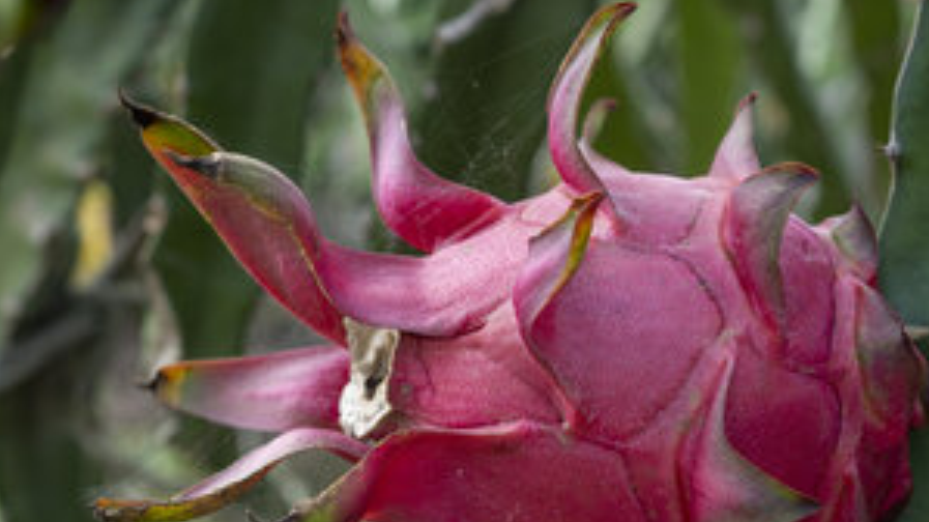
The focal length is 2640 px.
[request] Could you estimate how far the dragon fruit located at (x=563, y=396) is from the camera? Answer in cm. No need to be exact.
[reply] Roughly 44 cm.
